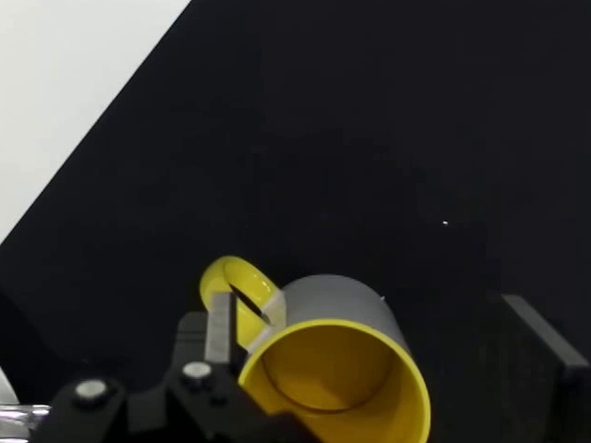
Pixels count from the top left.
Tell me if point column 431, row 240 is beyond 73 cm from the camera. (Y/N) N
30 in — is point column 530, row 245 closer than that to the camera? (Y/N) Y
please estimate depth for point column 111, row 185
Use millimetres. 358
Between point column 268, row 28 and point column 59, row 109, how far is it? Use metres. 0.124
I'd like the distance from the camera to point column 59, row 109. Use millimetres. 353
